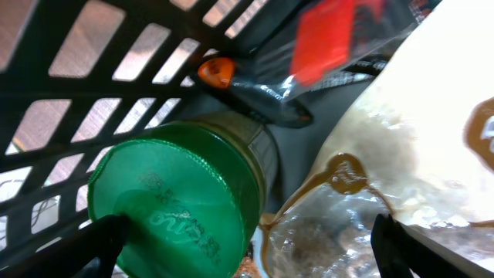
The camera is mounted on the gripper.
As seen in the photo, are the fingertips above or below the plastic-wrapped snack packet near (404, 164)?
below

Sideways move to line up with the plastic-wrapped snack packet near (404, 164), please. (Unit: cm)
7.9 centimetres right

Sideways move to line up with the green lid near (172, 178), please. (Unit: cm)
2.5 centimetres left

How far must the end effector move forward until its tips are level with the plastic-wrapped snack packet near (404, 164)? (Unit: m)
0.036 metres

